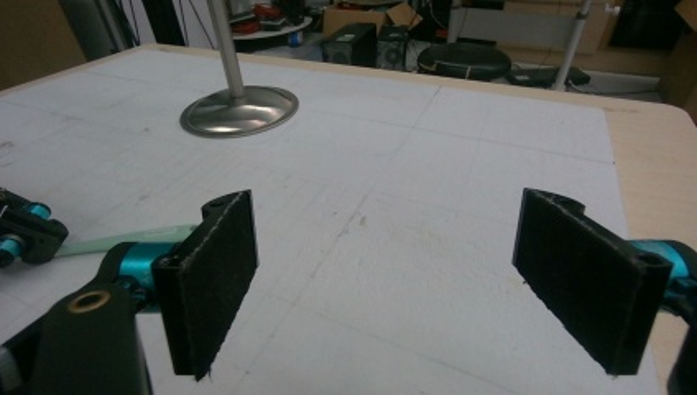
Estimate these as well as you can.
[INFO] camera depth of point (456, 92) (mm): 474
[INFO] point (326, 356) distance from lens (mm): 198
[INFO] Euclidean distance point (326, 356) to point (456, 92) (mm): 389
[INFO] which nearer point (107, 63) or point (158, 132): point (158, 132)
[INFO] point (620, 305) distance from lens (mm): 65
[INFO] sensor-to-point (456, 55) distance (mm): 1226
[INFO] point (492, 116) distance from lens (mm): 416
